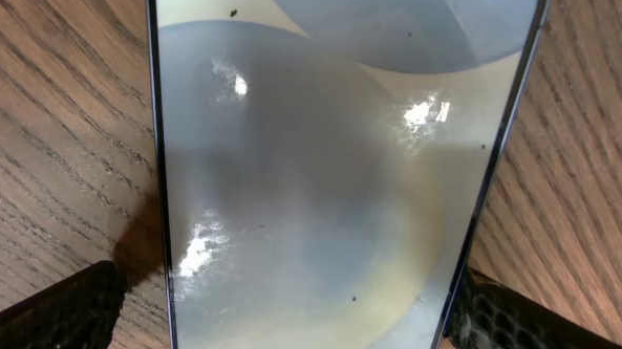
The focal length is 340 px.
**Question:** camera to the phone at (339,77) distance pls
A rough figure will do. Answer in a sentence.
**Answer:** The camera is separated from the phone by 3 inches.

**Question:** vertical offset, wrist-cam image, gripper line to the phone
A rough figure will do. Answer in a sentence.
**Answer:** From the hand camera's perspective, the phone is offset from the gripper centerline by 2 inches up.

**Question:** does the gripper need to shift right to line up with the phone
Write 1 for yes and 0 for no.
**Answer:** 1

